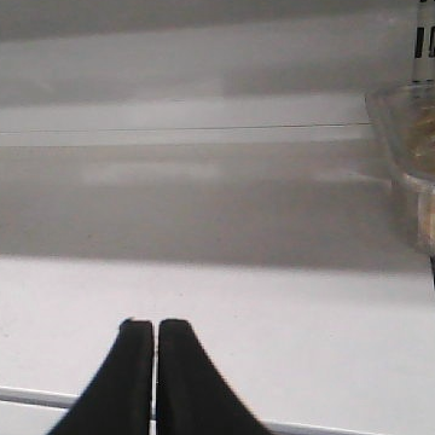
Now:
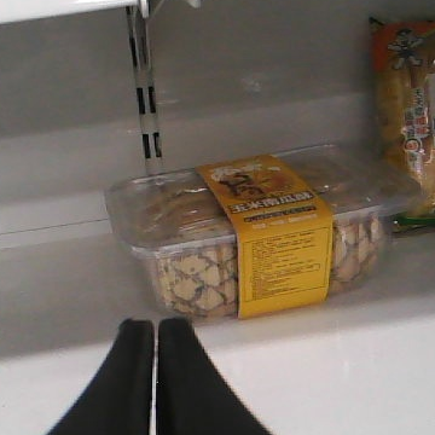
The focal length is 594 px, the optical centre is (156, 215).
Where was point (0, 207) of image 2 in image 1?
[235, 99]
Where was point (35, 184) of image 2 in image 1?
[277, 77]
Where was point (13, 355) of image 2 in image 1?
[243, 265]
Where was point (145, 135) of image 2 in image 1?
[420, 29]
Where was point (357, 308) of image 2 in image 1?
out of view
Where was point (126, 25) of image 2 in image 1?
out of view
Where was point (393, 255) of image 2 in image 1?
out of view
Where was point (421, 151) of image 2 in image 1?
out of view
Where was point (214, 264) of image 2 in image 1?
out of view
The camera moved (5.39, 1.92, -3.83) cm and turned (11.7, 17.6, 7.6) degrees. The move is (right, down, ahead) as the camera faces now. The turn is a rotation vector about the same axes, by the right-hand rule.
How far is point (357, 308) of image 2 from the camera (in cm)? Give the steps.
In image 1: out of view, so can't triangulate
Depth by eye: about 47.0 cm
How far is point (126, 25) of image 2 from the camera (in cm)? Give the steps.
In image 1: out of view, so can't triangulate
Depth by eye: about 58.1 cm
